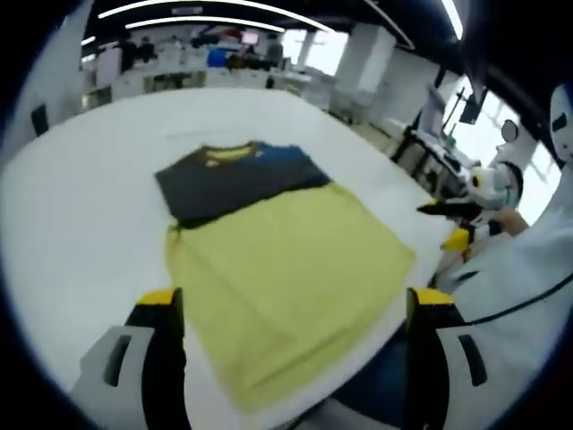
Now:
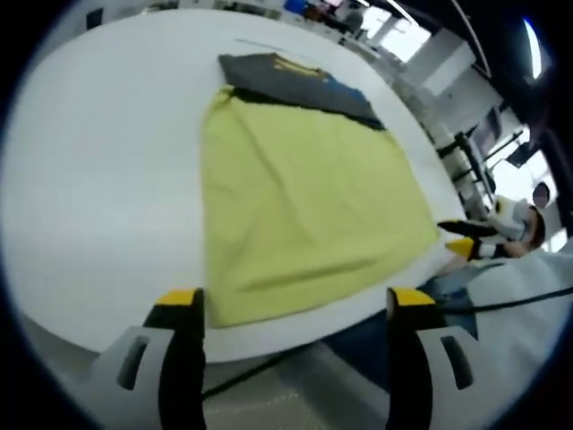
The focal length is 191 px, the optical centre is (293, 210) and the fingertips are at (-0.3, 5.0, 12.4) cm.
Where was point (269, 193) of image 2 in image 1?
[245, 313]
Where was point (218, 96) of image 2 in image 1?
[170, 234]
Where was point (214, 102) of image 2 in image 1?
[168, 243]
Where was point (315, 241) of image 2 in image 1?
[295, 335]
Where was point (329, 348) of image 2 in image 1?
[339, 402]
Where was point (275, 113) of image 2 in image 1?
[223, 226]
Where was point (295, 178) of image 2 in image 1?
[261, 290]
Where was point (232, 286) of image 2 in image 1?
[247, 388]
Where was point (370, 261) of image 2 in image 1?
[348, 328]
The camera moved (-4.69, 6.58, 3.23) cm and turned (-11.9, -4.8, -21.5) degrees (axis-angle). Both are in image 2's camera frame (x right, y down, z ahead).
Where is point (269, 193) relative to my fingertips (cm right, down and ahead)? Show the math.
Same point in image 1: (245, 313)
Lens distortion: too large to triangulate
Estimated depth: about 17.3 cm
Right of the camera = (x - centre x) * depth / focal length = (269 - 293) * 17.3 / 191 = -2.2 cm
Down from the camera = (y - centre y) * depth / focal length = (193 - 210) * 17.3 / 191 = -1.5 cm
From the fingertips = (right, down, depth) - fingertips = (-2.2, -1.5, 17.3) - (-0.3, 5.0, 12.4) = (-1.9, -6.5, 4.9) cm
Would the fingertips close on that exact spot? no
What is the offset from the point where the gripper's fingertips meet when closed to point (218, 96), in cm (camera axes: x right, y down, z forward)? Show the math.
Same point in image 1: (170, 234)
Lens distortion: too large to triangulate
Estimated depth: about 18.6 cm
Right of the camera: about -8.9 cm
Down from the camera: about -13.6 cm
From the fingertips = (right, down, depth) - fingertips = (-8.9, -13.6, 18.6) - (-0.3, 5.0, 12.4) = (-8.6, -18.6, 6.2) cm
Would the fingertips close on that exact spot? no
